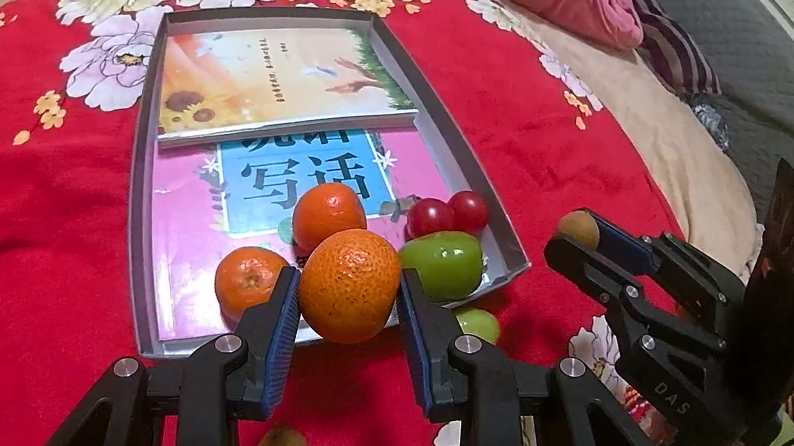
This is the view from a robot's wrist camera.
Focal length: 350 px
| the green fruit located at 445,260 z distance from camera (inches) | 7 |
